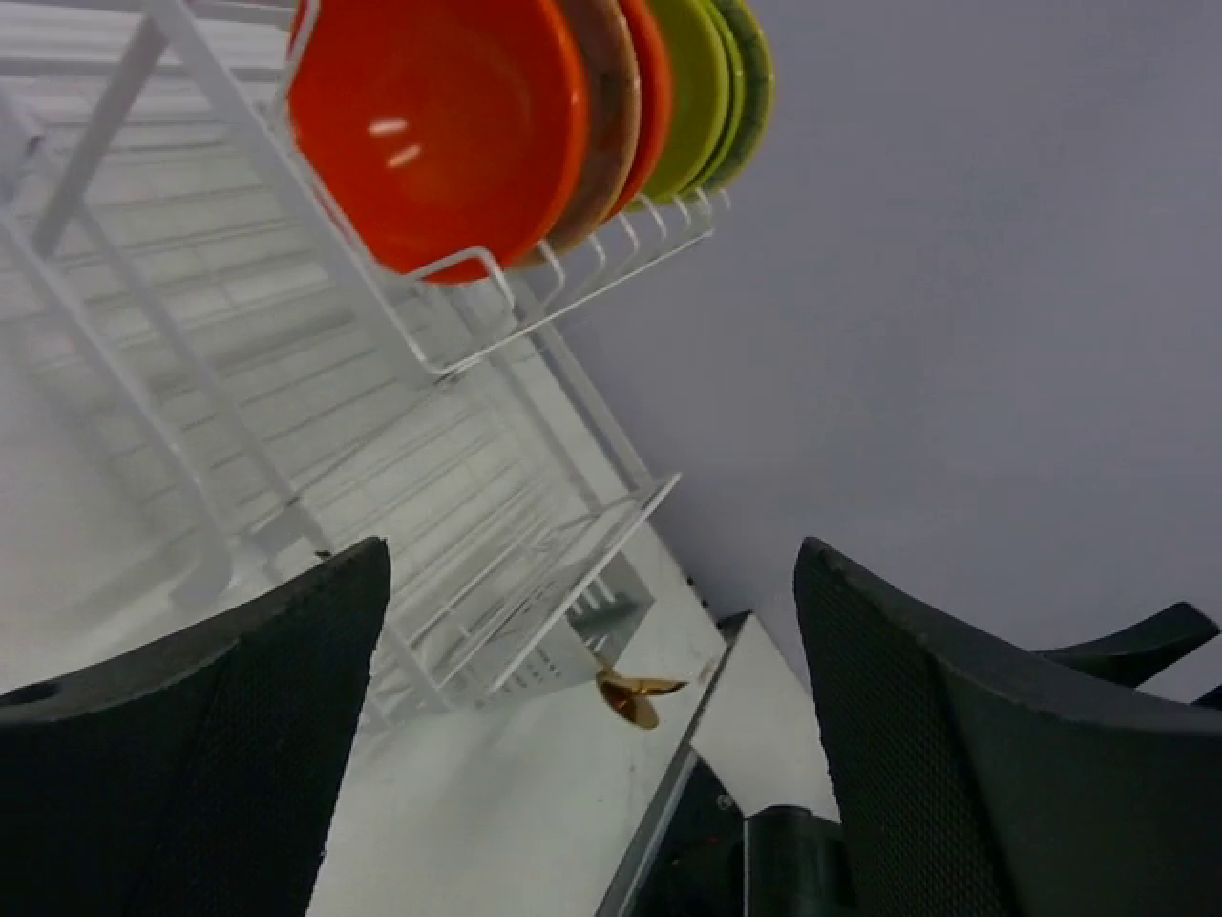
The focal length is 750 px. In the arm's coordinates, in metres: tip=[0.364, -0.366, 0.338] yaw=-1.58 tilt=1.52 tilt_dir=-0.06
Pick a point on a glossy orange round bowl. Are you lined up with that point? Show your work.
Glossy orange round bowl: at (440, 113)
Where the gripper would land if it went straight down: (65, 831)
Error right in the picture ≈ -0.038 m, after correcting for the viewing angle (in raw pixels, the point is right of the landing spot)
Error up in the picture ≈ 0.195 m
Picture right, in the arm's axes = (cos(yaw), sin(yaw)) = (cos(-1.58), sin(-1.58)) = (-0.009, -1.000)
Picture up, in the arm's axes = (-sin(yaw), cos(yaw)) = (1.000, -0.009)
Move = error right · picture right + error up · picture up = -0.038 · (-0.009, -1.000) + 0.195 · (1.000, -0.009) = (0.195, 0.036) m
Target = tip + move = (0.364, -0.366) + (0.195, 0.036) = (0.559, -0.330) m
Distance to move = √(0.195² + 0.036²) = 0.198 m
Lined up (within 0.02 m)? 0.198 ≥ 0.02, so no
